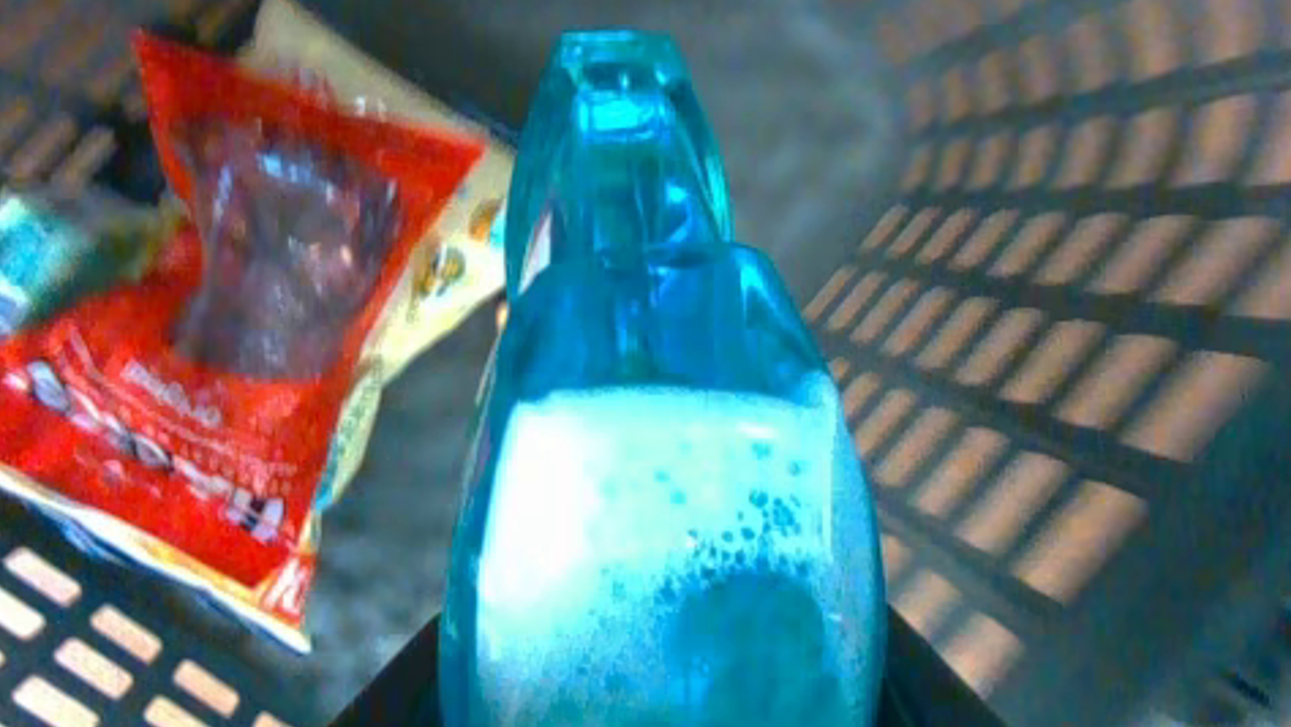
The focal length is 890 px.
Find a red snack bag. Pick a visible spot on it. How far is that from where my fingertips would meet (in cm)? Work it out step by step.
Where the fingertips would meet: at (664, 655), depth ≈ 9.5 cm
Red snack bag: at (145, 409), depth ≈ 25.8 cm
Ahead = object depth - fingertip depth = 25.8 - 9.5 = 16.3 cm
Right of the fingertips ≈ -15.4 cm
Down from the fingertips ≈ -1.4 cm
Straight-line distance = √(ahead² + right² + down²) = √(16.3² + (-15.4)² + (-1.4)²) = 22.5 cm
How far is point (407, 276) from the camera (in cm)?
28.9
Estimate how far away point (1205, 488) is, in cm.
16.4
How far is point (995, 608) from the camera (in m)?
0.184
